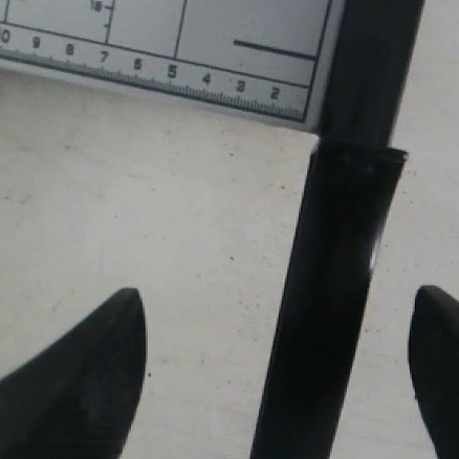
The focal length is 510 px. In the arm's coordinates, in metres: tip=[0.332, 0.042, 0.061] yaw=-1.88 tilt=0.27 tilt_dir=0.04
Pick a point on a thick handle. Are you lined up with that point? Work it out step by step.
Thick handle: at (329, 313)
Where the gripper would land: (277, 321)
Error right in the picture ≈ 0.012 m
Error up in the picture ≈ 0.005 m
Picture right, in the arm's axes = (cos(yaw), sin(yaw)) = (cos(-1.88), sin(-1.88)) = (-0.304, -0.953)
Picture up, in the arm's axes = (-sin(yaw), cos(yaw)) = (0.953, -0.304)
Move = error right * picture right + error up * picture up = 0.012 * (-0.304, -0.953) + 0.005 * (0.953, -0.304) = (0.001, -0.013) m
Goal = tip + move = (0.332, 0.042) + (0.001, -0.013) = (0.333, 0.029) m
Distance to move = sqrt(0.001^2 + (-0.013)^2) = 0.013 m
Lined up (within 0.02 m)? 0.013 < 0.02, so yes
